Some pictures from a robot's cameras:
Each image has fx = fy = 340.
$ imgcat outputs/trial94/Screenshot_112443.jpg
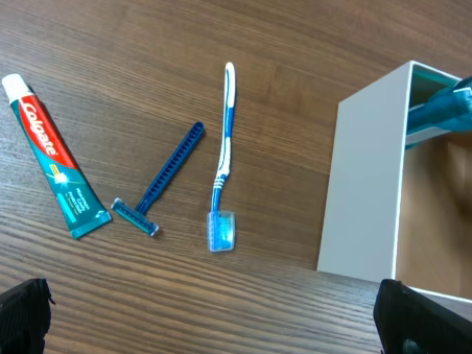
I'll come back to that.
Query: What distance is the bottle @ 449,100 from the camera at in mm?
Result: 267 mm
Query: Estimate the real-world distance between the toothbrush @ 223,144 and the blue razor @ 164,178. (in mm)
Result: 66 mm
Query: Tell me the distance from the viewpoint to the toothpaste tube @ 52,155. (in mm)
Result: 269 mm
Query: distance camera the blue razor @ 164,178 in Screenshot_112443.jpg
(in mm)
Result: 303 mm
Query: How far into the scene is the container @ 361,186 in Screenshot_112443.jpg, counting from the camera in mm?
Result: 310 mm
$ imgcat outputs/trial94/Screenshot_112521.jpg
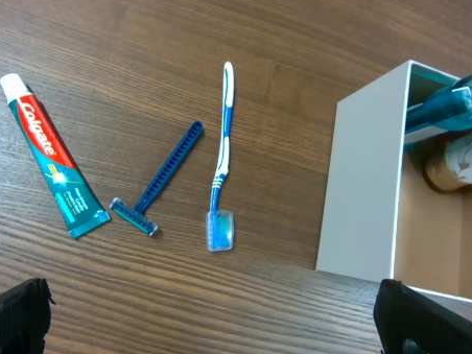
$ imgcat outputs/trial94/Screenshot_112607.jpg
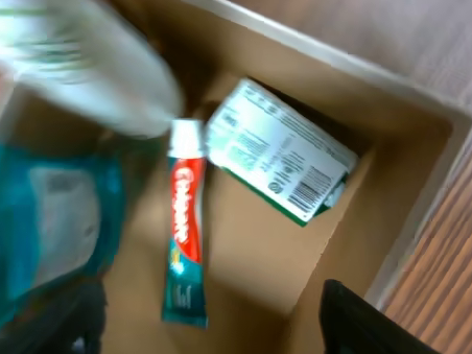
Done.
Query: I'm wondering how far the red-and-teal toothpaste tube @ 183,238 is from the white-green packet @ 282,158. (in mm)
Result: 80 mm
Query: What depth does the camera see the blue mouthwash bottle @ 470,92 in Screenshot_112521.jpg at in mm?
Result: 259 mm
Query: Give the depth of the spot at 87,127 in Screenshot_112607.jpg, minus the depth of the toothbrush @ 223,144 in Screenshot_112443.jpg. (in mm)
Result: -107 mm
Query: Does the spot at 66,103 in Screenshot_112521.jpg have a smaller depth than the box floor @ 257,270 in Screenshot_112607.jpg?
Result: Nope
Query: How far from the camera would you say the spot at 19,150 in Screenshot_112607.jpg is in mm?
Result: 154 mm
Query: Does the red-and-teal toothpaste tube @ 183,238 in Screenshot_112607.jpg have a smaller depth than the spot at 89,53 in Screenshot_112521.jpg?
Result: Yep
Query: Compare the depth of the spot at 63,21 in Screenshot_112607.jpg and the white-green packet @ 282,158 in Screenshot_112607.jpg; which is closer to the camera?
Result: The spot at 63,21 in Screenshot_112607.jpg
